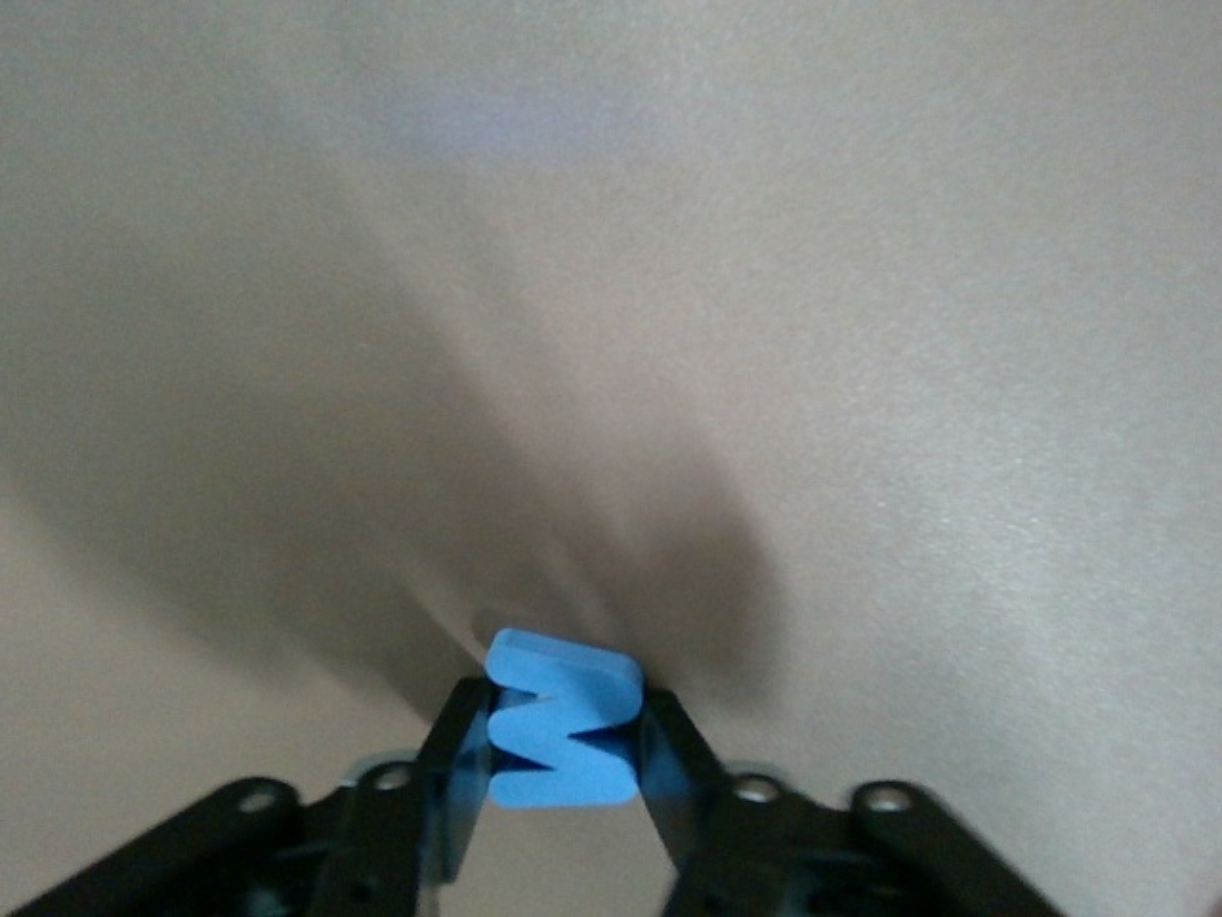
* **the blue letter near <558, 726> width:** 0.030 m.
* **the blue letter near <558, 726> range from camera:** 0.149 m.
